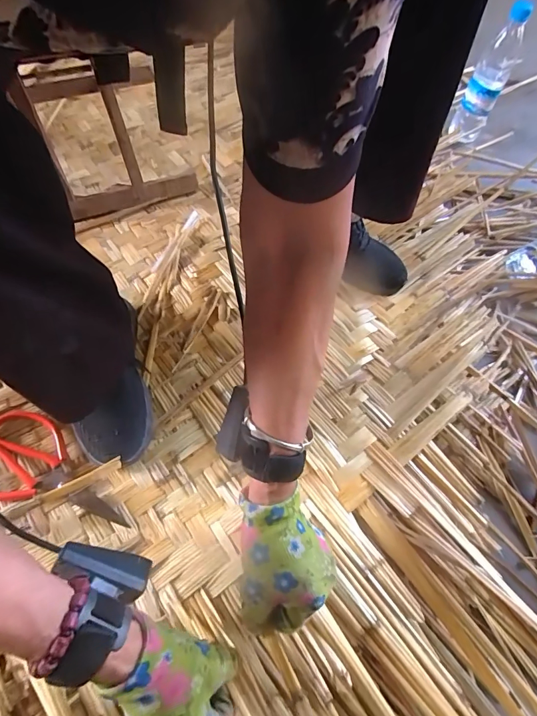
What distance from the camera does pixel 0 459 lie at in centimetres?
44.6

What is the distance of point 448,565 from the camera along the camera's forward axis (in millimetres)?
419

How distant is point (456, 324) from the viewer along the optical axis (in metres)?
0.530

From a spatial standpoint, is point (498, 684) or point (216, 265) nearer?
point (498, 684)

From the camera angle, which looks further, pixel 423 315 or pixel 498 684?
pixel 423 315

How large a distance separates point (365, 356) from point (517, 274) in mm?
326

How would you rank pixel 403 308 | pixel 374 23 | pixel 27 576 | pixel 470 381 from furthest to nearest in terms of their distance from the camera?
pixel 403 308 → pixel 470 381 → pixel 27 576 → pixel 374 23

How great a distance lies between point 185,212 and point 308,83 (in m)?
0.524

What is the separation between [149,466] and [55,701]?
21.1cm

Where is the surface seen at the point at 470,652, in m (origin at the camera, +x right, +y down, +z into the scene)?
(0.199, 0.291, 0.375)

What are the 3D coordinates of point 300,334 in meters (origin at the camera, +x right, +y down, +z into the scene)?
(0.023, -0.017, 0.281)

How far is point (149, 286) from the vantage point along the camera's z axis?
58.3 cm

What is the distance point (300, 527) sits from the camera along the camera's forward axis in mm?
325

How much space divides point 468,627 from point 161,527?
1.071 feet

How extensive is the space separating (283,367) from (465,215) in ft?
1.797

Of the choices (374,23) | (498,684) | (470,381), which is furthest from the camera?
(470,381)

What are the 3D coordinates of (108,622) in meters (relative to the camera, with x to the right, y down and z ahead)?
(-0.104, 0.172, 0.253)

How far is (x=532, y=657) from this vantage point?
1.283 feet

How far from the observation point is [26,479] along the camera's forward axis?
430 mm

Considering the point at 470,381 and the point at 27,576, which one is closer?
the point at 27,576

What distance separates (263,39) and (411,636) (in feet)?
1.523

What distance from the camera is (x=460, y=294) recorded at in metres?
0.570

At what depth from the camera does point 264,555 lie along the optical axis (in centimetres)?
30.6
